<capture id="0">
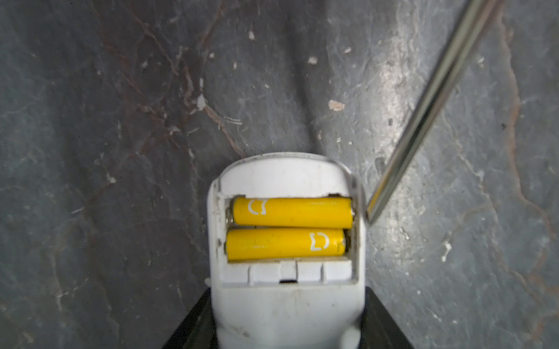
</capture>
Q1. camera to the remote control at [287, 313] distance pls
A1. 7.7 cm

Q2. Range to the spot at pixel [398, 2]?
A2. 8.6 cm

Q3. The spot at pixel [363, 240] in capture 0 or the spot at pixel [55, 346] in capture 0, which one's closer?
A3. The spot at pixel [363, 240] in capture 0

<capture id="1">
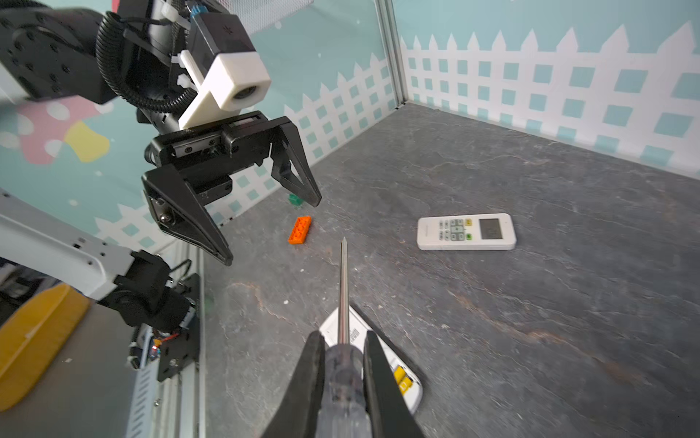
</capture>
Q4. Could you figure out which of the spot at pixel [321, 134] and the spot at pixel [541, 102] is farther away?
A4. The spot at pixel [321, 134]

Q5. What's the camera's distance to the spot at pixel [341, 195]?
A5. 56.8 cm

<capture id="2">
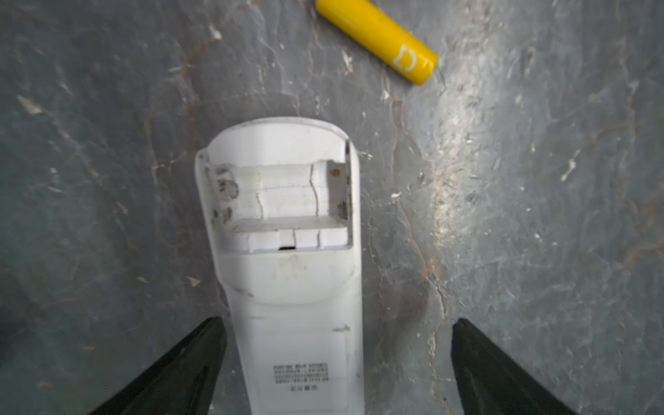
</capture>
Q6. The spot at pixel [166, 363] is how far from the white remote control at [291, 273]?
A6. 4.2 cm

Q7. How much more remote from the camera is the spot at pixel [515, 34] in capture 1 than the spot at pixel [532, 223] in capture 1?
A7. 9.5 cm

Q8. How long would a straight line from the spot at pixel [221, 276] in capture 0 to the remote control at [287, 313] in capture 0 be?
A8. 2.5 cm

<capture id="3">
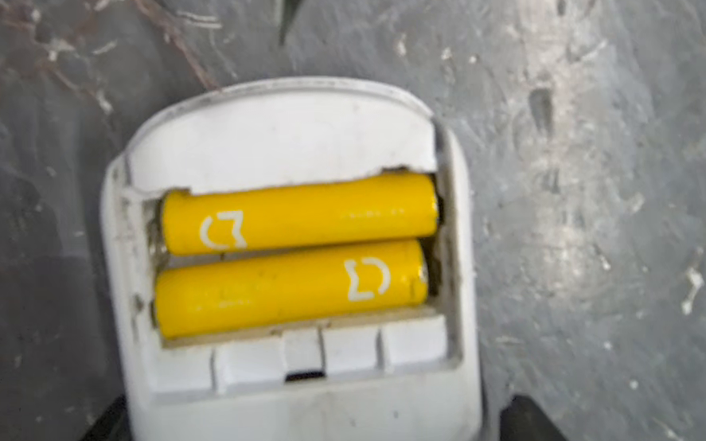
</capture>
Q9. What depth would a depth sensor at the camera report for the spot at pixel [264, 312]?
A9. 8.6 cm

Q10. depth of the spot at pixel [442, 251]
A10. 9.0 cm

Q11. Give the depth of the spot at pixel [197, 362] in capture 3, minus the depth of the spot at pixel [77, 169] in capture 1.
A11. -46.5 cm

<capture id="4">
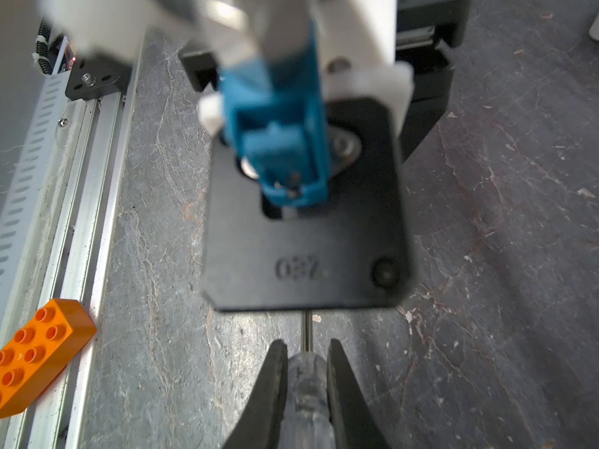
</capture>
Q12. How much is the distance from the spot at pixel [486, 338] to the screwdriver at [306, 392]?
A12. 12.0 cm

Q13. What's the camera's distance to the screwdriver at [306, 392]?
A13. 7.0 cm

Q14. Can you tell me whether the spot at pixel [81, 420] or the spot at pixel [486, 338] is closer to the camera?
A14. The spot at pixel [486, 338]

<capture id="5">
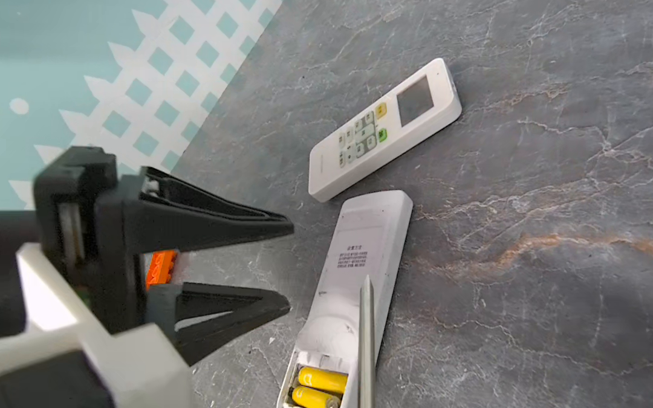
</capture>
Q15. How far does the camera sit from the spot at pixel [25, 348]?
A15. 11.5 cm

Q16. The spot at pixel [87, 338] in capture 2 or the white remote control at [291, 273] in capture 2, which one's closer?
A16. The white remote control at [291, 273] in capture 2

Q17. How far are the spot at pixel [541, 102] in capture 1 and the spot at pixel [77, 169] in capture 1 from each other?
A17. 99.1 cm

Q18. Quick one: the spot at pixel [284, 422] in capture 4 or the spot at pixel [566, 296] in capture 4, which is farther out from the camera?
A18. The spot at pixel [566, 296] in capture 4

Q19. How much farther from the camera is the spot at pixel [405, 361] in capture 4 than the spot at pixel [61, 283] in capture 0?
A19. 4.0 cm

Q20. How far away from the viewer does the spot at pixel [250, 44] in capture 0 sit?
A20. 8.9 cm

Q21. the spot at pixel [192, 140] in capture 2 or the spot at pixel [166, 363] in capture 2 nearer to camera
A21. The spot at pixel [166, 363] in capture 2

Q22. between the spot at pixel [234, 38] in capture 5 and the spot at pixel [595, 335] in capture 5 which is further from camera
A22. The spot at pixel [234, 38] in capture 5

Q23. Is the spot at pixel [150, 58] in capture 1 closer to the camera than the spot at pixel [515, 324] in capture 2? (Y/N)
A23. N

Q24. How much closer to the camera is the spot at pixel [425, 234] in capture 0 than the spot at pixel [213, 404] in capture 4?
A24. 6.4 cm

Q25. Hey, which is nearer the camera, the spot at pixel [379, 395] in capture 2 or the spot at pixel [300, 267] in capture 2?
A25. The spot at pixel [300, 267] in capture 2

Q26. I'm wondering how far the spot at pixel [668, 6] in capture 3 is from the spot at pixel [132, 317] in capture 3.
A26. 10.4 cm

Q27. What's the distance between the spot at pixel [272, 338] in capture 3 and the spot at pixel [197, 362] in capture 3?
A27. 1.2 cm

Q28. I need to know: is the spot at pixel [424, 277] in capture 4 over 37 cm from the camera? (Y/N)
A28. N

